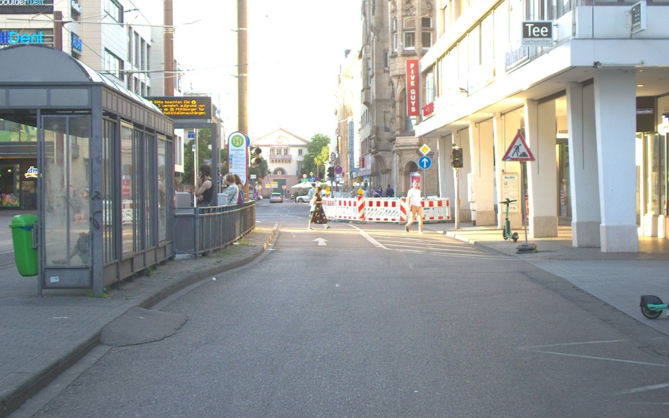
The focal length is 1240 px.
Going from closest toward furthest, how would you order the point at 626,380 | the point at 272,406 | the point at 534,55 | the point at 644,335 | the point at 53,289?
the point at 272,406, the point at 626,380, the point at 644,335, the point at 53,289, the point at 534,55

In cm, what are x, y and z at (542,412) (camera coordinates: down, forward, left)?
(141, 861, -145)

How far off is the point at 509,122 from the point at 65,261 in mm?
30266

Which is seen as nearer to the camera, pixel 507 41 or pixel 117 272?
pixel 117 272

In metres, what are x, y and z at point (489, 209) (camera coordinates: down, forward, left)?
(0.04, 49.54, -6.19)

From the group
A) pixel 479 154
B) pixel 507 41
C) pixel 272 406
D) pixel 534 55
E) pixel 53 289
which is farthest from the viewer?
pixel 479 154

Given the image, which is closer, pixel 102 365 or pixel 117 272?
pixel 102 365

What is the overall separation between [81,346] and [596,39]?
19.3m

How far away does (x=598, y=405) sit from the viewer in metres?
9.03

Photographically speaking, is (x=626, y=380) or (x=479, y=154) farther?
(x=479, y=154)

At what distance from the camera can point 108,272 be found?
14967 millimetres

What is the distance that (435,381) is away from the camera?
9.81 m

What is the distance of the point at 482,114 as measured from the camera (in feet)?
151

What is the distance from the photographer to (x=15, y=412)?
26.5 ft

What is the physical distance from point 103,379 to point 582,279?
12746 mm

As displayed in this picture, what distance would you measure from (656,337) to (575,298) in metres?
4.14

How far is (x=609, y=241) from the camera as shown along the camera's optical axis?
31.7 m

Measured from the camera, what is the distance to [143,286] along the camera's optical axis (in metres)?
16.9

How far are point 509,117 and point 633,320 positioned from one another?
29.0 metres

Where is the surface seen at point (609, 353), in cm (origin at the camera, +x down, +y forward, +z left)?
(138, 1190, -264)

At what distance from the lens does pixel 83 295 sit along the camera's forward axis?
15.1m

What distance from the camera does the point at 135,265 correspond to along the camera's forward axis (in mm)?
16933

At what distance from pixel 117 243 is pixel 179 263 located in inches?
254
